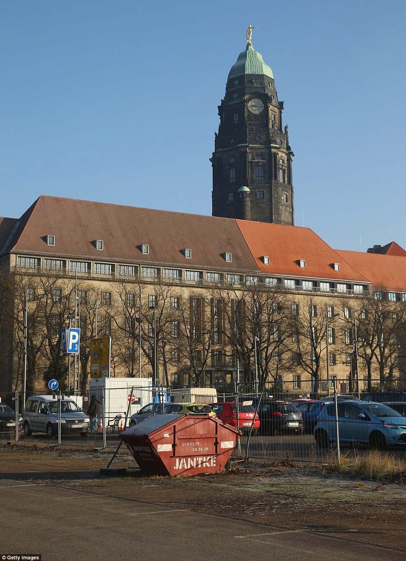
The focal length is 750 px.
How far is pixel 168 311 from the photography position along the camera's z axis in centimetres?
7675

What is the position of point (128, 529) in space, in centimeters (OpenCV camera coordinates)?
(-96, 321, 973)

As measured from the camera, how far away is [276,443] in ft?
61.2

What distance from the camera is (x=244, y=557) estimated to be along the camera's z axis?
814 cm

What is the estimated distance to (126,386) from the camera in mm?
37906

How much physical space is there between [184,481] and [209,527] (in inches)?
205

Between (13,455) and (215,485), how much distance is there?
10683 millimetres

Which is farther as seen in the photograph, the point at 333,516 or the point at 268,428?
the point at 268,428

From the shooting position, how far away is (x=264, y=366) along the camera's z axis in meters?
73.0

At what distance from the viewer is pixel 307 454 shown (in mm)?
17891

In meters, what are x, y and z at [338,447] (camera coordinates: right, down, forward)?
(3.11, 3.81, 17.27)

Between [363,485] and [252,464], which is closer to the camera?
[363,485]

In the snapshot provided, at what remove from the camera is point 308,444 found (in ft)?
59.3

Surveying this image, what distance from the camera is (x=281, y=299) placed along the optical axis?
77.5 meters

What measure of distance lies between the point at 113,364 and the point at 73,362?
156 inches

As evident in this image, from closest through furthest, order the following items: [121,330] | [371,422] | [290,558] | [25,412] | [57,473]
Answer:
[290,558] → [57,473] → [371,422] → [25,412] → [121,330]

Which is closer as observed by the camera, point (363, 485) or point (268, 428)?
point (363, 485)

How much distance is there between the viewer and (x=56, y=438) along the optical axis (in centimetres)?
3222

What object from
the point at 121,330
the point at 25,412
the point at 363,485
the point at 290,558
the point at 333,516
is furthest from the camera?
the point at 121,330

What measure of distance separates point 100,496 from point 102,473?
3414 millimetres

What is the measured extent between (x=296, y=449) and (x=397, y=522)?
8.04 metres

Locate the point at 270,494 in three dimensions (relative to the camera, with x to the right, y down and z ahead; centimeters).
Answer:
(116, 370, 1306)

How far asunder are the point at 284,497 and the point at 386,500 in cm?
166
